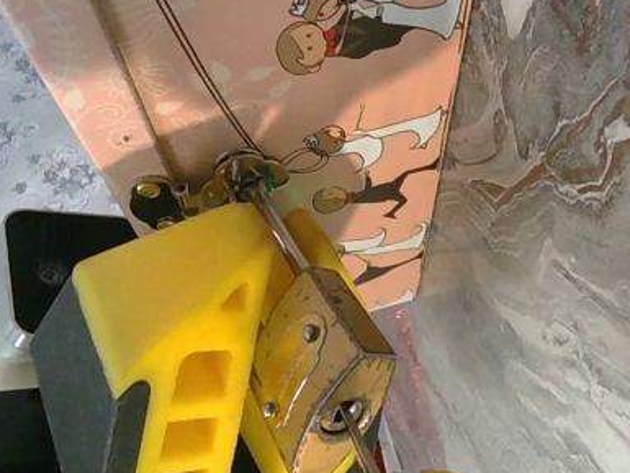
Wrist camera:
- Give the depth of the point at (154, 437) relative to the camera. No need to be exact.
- ~5 in.
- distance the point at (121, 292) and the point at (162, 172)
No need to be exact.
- ~1 in.
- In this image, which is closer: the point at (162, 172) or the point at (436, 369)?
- The point at (162, 172).
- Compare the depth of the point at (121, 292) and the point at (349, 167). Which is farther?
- The point at (349, 167).
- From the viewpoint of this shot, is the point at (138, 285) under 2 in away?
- No.
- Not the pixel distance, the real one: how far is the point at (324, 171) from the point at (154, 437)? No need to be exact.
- ~3 in.
